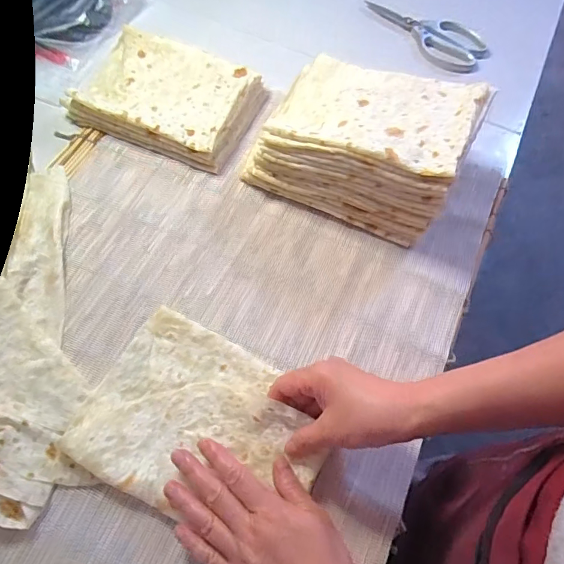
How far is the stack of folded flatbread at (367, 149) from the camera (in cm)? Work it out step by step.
Edge pixels: (276, 107), (454, 180)
True size ≈ 22.5 cm
Size in pixels = √((454 − 276)² + (180 − 107)²) = 192 px
Focal length ≈ 440 px
Distance from the camera = focal length × true size ÷ size in pixels = 440 × 22.5 ÷ 192 = 51.6 cm
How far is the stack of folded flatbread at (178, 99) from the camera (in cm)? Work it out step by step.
Edge pixels: (94, 71), (248, 127)
True size ≈ 21.6 cm
Size in pixels = √((248 − 94)² + (127 − 71)²) = 164 px
Distance from the camera = focal length × true size ÷ size in pixels = 440 × 21.6 ÷ 164 = 58.0 cm
